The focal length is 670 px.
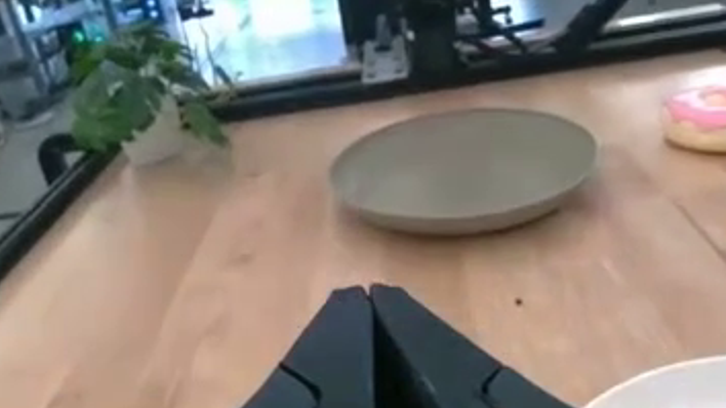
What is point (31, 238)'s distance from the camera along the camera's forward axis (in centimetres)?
53.7

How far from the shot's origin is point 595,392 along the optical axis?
1.019ft

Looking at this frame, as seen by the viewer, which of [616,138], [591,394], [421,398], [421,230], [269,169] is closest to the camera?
[421,398]

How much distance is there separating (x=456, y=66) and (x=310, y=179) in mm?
248

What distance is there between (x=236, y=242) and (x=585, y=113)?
330 millimetres

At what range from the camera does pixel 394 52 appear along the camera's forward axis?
81.5 cm

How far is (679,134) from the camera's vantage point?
51.0 cm

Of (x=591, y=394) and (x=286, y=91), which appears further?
(x=286, y=91)

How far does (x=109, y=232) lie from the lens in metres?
0.535

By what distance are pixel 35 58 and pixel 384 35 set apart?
365.7 cm

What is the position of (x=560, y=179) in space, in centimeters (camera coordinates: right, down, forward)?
(13.6, -1.7, 47.8)

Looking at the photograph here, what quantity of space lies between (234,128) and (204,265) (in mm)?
296

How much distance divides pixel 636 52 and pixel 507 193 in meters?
0.328

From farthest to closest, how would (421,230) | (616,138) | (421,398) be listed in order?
(616,138) → (421,230) → (421,398)

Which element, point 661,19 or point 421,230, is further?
point 661,19

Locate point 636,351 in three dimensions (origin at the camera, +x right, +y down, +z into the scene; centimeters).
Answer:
(12.9, 7.0, 33.0)

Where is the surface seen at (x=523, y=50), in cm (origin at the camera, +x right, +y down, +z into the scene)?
(17.4, -16.9, 74.1)

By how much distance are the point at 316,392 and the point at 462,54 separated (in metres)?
0.698

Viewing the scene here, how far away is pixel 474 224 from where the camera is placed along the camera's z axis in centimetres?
43.0

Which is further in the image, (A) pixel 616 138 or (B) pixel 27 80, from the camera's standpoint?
(B) pixel 27 80

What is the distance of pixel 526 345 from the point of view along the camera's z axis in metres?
0.345

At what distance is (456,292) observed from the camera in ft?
1.290

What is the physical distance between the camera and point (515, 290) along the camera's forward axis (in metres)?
0.387
